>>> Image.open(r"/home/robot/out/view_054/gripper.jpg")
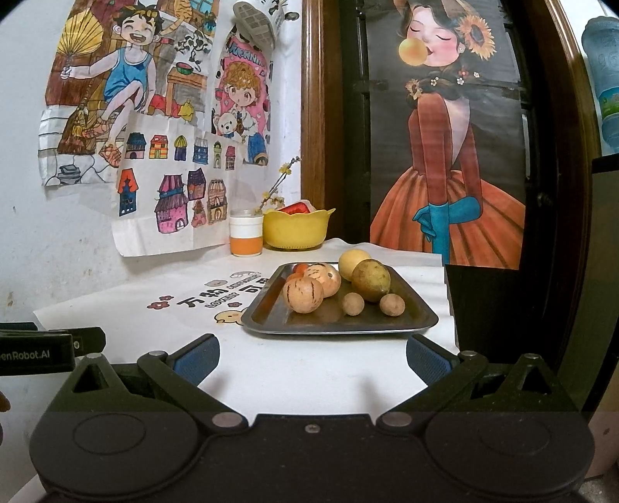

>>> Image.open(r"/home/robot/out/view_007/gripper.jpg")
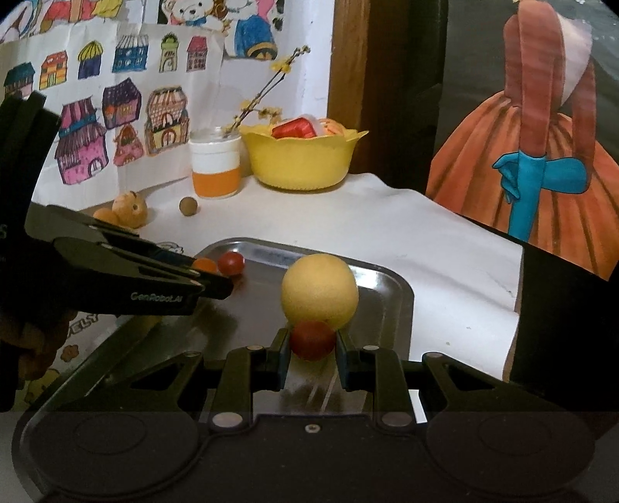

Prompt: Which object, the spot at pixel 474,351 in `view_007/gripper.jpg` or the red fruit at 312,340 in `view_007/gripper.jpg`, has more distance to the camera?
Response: the spot at pixel 474,351 in `view_007/gripper.jpg`

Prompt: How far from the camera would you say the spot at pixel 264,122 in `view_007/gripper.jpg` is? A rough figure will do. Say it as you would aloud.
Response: forty-three centimetres

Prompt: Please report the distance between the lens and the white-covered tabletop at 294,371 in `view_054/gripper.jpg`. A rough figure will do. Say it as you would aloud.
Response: twenty-two centimetres

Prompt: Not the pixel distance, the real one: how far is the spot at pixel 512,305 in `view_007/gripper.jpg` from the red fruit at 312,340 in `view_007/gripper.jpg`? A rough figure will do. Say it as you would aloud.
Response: twenty-four centimetres

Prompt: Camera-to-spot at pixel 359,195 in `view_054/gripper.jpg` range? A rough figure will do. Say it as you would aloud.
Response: one hundred four centimetres

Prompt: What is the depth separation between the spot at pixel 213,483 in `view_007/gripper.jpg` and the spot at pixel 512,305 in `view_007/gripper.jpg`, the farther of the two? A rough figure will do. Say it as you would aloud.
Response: twenty-two centimetres

